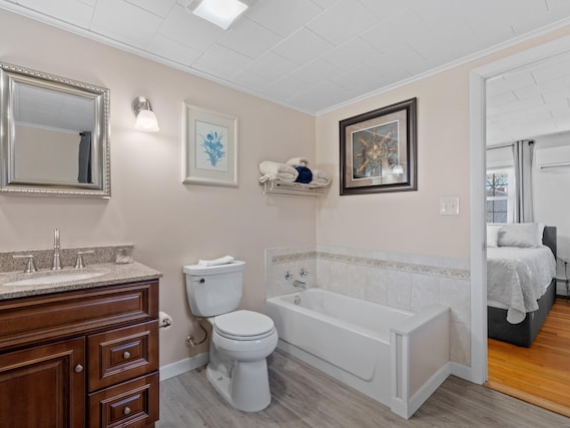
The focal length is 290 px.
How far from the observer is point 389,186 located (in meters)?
2.56

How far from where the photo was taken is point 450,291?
2.18m

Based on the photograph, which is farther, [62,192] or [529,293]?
[529,293]

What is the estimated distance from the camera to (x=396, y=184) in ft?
8.27

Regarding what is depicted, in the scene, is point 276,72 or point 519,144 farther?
point 519,144

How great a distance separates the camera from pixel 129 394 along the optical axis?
54.2 inches

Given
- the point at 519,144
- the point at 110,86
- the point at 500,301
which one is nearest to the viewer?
the point at 110,86

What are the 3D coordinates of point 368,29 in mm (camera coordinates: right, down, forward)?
(493, -1099, 1761)

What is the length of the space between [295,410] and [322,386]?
1.04 ft

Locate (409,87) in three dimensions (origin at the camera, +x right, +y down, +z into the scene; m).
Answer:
(1.01, -1.03, 2.43)

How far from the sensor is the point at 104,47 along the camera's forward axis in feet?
5.96

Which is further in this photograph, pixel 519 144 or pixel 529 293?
pixel 519 144

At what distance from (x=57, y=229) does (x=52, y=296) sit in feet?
2.08

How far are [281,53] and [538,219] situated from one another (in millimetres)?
4560

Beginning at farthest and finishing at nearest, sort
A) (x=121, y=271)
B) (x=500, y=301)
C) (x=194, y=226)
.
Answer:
(x=500, y=301) → (x=194, y=226) → (x=121, y=271)

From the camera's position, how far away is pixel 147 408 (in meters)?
1.43

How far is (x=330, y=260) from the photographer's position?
302 centimetres

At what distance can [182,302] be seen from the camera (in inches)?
84.5

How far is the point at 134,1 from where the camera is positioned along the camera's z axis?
4.89 feet

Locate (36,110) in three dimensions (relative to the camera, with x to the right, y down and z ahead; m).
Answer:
(-1.38, -0.57, 1.59)

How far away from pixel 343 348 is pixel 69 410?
1551 millimetres

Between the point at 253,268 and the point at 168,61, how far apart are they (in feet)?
5.71

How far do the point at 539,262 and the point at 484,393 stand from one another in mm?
2041
